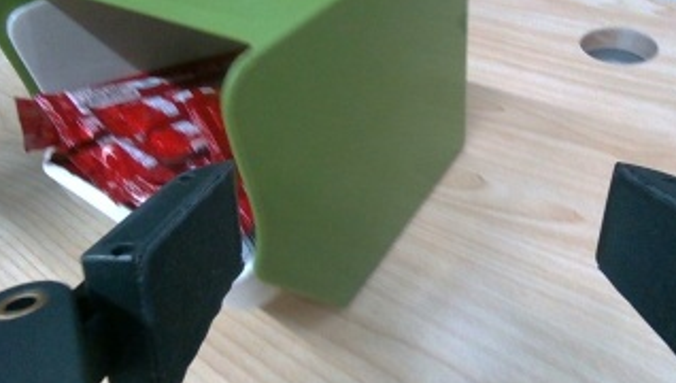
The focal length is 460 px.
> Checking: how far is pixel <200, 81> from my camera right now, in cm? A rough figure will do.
21 cm
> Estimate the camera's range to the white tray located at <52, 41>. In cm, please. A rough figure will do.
20 cm
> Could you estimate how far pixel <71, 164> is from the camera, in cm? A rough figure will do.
19 cm
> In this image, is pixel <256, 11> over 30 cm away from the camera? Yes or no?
No
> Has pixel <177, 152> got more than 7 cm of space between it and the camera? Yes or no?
Yes
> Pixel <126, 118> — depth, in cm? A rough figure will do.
18 cm
